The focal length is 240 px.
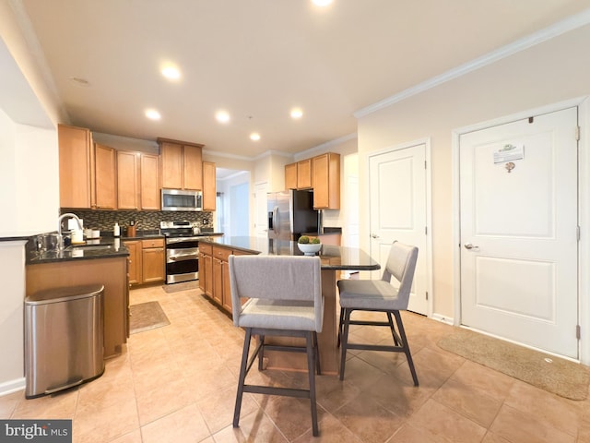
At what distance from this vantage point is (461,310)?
8.29 feet

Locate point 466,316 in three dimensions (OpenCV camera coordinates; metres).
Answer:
(1.81, 1.00, 2.49)

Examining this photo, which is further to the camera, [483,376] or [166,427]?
[483,376]

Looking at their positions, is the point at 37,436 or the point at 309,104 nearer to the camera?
the point at 37,436

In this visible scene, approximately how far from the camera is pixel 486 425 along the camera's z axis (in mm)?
1335

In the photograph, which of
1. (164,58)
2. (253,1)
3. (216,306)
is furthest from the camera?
(216,306)

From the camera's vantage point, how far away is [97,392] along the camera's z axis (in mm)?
1611

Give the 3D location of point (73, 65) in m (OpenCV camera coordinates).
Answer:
(-2.16, -1.52, 2.30)

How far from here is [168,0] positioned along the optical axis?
164cm

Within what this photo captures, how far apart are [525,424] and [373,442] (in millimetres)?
905

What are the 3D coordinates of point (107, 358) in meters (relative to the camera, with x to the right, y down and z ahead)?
(-1.60, 1.17, 2.01)

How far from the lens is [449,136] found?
8.41 feet

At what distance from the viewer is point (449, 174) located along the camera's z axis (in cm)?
258

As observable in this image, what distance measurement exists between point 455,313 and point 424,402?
140cm

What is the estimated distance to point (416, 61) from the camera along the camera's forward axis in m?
2.33

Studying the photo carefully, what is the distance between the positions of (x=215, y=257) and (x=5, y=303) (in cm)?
171

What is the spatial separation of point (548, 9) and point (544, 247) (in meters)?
1.85

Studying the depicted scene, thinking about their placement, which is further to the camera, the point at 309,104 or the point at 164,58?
the point at 309,104

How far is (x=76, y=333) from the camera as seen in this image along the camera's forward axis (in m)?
1.65

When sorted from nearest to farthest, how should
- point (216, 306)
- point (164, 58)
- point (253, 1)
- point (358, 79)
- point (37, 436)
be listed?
point (37, 436) < point (253, 1) < point (164, 58) < point (358, 79) < point (216, 306)

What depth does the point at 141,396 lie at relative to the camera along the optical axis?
5.18 ft

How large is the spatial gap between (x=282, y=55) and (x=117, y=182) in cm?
352

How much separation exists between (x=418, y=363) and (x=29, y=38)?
4087mm
